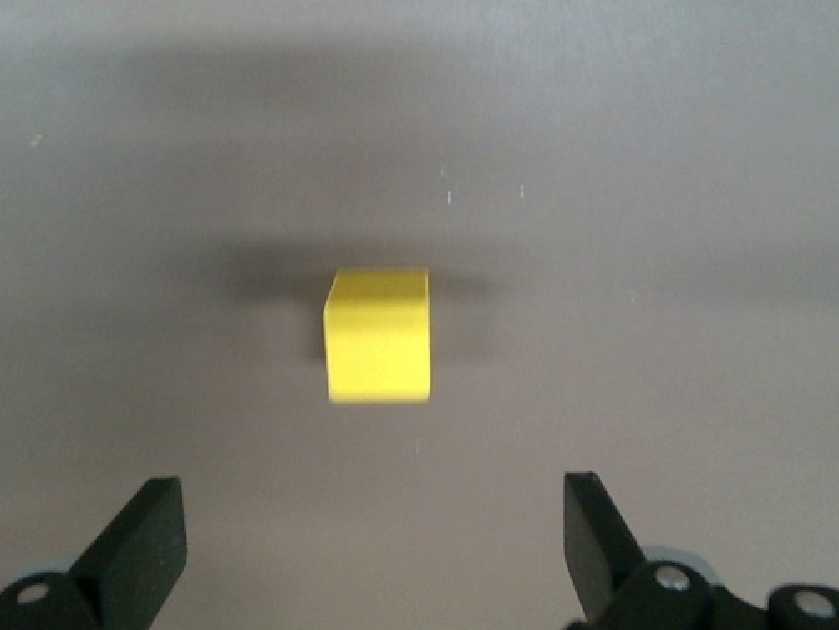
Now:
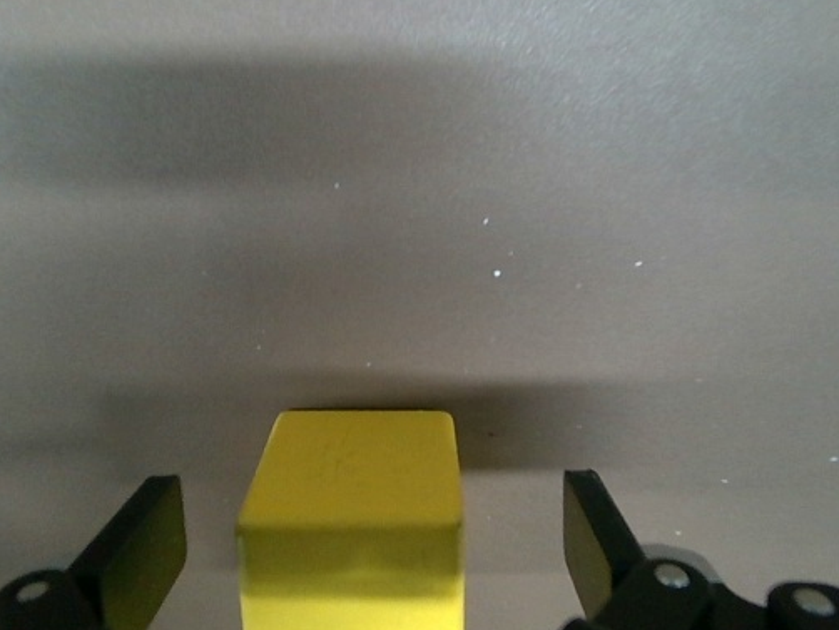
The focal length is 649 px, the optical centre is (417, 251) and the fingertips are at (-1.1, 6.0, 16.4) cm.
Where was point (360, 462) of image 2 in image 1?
[380, 298]
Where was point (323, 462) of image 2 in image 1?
[362, 296]
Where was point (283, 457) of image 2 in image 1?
[340, 293]
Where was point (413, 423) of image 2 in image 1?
[407, 275]
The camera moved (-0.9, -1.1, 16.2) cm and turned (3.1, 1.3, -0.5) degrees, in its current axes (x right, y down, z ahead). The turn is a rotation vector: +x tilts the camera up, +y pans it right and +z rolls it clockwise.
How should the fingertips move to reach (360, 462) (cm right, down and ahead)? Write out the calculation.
Match in image 1: (380, 298)
Lens distortion: small
With the camera's turn undone = (380, 298) rotated by (-3.1, -1.3, 0.5) degrees = (364, 333)
Disparity in y = 333 - 462 = -129 px
Pixels from centre = 333 - 251 = 82 px
Depth = (focal length * move down - pixels from centre * move ahead) / disparity = (649 * (-1.1) - 82 * 16.2) / (-129) = (-713.9 - 1328.4) / (-129) = -2042.3 / (-129) = 15.8 cm
Right of the camera = (x - centre x) * depth / focal length = (360 - 417) * 15.8 / 649 = -1.4 cm
Down from the camera = (y - centre y) * depth / focal length = (462 - 251) * 15.8 / 649 = 5.1 cm
Offset = (right, down, depth) - fingertips = (-1.4, 5.1, 15.8) - (-1.1, 6.0, 16.4) = (-0.3, -0.9, -0.6) cm
Would closing now pinch that exact spot? yes
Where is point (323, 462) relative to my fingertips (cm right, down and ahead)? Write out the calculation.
Match in image 1: (362, 296)
Lens distortion: small
With the camera's turn undone = (362, 296) rotated by (-3.1, -1.3, 0.5) degrees = (346, 331)
Disparity in y = 331 - 462 = -131 px
Pixels from centre = 331 - 251 = 80 px
Depth = (focal length * move down - pixels from centre * move ahead) / disparity = (649 * (-1.1) - 80 * 16.2) / (-131) = (-713.9 - 1296) / (-131) = -2009.9 / (-131) = 15.3 cm
Right of the camera = (x - centre x) * depth / focal length = (323 - 417) * 15.3 / 649 = -2.2 cm
Down from the camera = (y - centre y) * depth / focal length = (462 - 251) * 15.3 / 649 = 5.0 cm
Offset = (right, down, depth) - fingertips = (-2.2, 5.0, 15.3) - (-1.1, 6.0, 16.4) = (-1.1, -1.0, -1.1) cm
Would closing now pinch that exact spot? maybe
